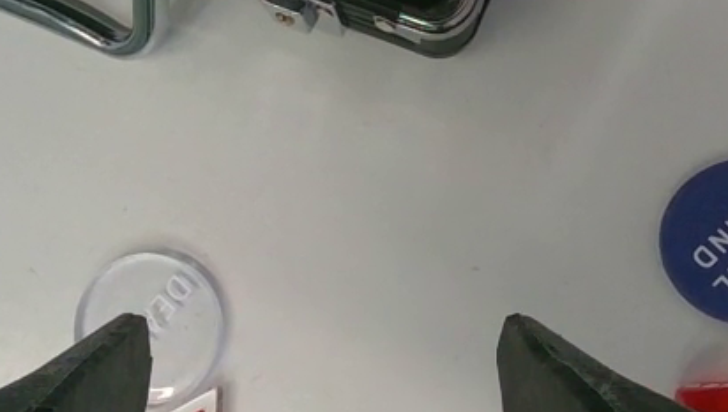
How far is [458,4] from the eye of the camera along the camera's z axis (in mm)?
209

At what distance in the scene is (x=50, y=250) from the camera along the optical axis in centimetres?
25.5

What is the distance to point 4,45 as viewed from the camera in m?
0.268

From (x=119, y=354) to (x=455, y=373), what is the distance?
0.130 meters

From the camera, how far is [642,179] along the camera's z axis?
230 mm

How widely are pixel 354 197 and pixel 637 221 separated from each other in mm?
85

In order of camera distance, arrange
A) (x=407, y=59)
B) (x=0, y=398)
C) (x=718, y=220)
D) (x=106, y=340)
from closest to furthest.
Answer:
(x=0, y=398) → (x=106, y=340) → (x=718, y=220) → (x=407, y=59)

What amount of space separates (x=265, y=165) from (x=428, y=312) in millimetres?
70

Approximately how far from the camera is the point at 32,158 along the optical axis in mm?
260

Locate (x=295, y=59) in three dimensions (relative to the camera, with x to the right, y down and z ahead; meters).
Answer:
(-0.022, -0.048, 0.251)

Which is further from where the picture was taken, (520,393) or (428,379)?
(428,379)

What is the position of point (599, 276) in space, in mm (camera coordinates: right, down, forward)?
(70, 21, 227)

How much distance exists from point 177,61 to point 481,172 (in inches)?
4.25

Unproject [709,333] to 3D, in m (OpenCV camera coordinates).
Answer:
(0.099, 0.037, 0.221)

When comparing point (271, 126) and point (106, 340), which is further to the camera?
point (271, 126)

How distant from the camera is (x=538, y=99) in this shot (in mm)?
237

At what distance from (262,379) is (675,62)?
159mm

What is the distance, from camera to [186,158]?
0.826 feet

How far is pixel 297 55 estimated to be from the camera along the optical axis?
0.251 meters

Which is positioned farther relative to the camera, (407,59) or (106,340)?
(407,59)

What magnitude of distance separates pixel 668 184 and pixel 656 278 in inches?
1.10

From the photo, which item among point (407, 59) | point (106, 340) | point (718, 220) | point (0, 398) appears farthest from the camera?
point (407, 59)

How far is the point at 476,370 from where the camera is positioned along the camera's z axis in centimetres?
22.9
